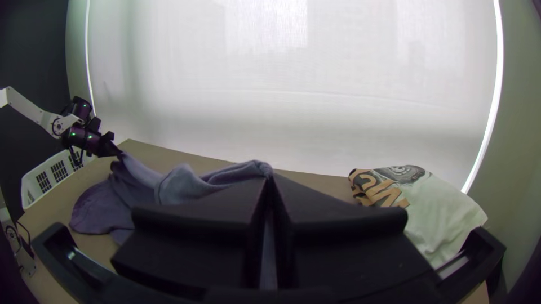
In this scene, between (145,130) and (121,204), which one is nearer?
(121,204)

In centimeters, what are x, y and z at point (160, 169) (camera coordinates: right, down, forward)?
(-33.4, 12.3, 51.1)

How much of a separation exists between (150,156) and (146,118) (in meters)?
0.192

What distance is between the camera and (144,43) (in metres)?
0.555

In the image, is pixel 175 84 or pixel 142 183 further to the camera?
pixel 175 84

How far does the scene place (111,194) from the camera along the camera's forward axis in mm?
342

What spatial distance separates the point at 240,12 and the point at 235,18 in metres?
0.021

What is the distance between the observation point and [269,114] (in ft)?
1.795

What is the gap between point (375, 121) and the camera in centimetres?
47.9

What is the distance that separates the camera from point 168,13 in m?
0.493

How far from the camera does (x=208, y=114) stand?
0.595 metres

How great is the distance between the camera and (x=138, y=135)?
2.399 ft

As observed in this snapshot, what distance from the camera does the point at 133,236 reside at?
0.033 meters

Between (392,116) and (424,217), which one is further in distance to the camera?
(392,116)

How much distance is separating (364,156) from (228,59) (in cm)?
48.2

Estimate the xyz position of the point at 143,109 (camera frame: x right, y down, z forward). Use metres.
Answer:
(-0.518, -0.080, 0.665)

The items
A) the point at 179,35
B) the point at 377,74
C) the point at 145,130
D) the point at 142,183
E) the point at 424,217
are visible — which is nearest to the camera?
the point at 424,217

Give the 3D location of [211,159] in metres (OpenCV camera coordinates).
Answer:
(-0.186, 0.093, 0.577)

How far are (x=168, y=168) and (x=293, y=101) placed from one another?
0.419m

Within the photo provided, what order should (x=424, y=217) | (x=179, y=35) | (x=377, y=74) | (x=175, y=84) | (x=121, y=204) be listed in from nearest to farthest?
(x=424, y=217), (x=121, y=204), (x=377, y=74), (x=179, y=35), (x=175, y=84)

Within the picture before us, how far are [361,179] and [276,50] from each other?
0.369 meters

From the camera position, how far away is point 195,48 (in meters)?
0.522

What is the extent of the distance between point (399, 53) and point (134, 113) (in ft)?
3.225
